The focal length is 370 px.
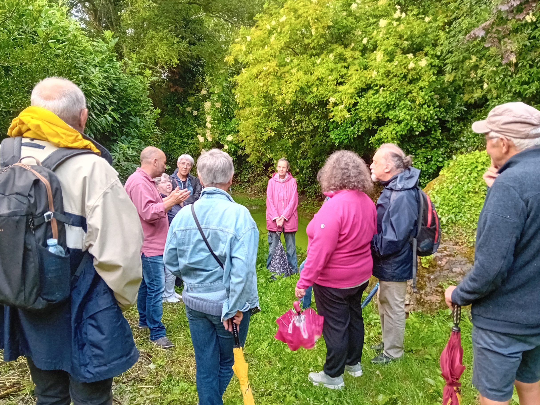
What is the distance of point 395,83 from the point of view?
743cm

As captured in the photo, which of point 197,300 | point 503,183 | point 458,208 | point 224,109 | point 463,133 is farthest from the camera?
point 224,109

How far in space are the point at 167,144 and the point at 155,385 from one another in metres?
13.4

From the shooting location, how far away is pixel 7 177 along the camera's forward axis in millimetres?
1588

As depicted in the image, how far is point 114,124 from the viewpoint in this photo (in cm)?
517

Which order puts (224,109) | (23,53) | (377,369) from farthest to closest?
(224,109)
(23,53)
(377,369)

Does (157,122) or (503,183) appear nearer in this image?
(503,183)

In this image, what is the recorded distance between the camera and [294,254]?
6178mm

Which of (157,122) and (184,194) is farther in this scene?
(157,122)

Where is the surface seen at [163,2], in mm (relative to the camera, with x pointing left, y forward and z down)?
(3772, 13212, -7107)

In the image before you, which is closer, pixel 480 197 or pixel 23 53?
pixel 23 53

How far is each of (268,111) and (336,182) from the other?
7026 mm

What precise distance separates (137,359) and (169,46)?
12.2 m

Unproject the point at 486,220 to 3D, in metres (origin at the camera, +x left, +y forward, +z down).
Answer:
(-1.05, 1.80, 0.08)

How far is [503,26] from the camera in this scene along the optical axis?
5982 mm

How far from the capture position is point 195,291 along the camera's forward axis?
2382mm

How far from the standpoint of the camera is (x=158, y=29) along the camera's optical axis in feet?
41.1

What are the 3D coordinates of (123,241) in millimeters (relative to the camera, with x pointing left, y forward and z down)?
(713, 1820, 188)

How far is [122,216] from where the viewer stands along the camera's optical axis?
184cm

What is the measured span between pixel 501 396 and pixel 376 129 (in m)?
7.82

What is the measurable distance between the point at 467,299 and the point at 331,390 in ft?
5.12

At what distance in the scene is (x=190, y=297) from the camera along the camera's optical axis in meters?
2.40

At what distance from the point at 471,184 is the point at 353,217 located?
10.6ft
